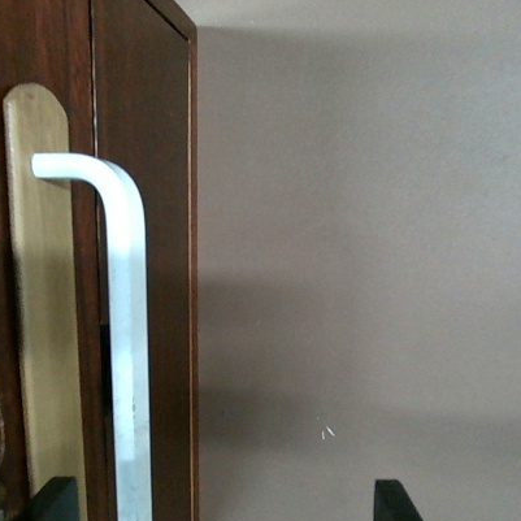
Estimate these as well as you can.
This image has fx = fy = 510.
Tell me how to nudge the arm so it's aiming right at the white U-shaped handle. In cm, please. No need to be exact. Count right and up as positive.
-3, 10
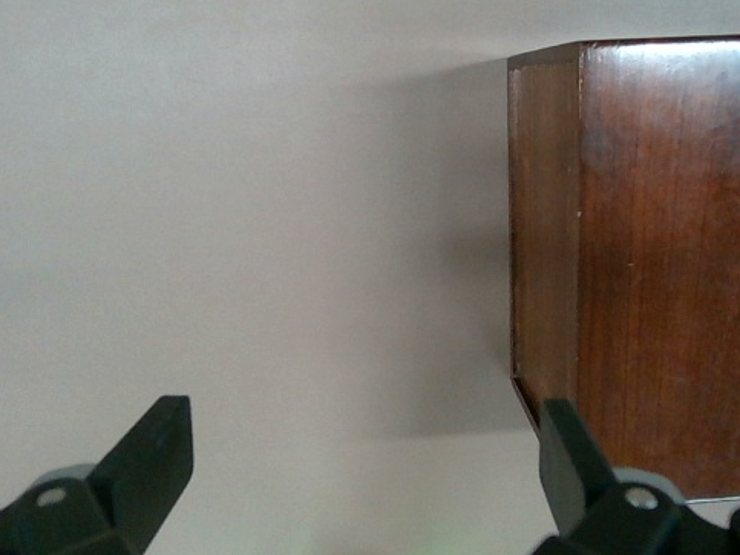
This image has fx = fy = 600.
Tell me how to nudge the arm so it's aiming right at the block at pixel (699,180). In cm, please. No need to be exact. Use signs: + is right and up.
21, 6
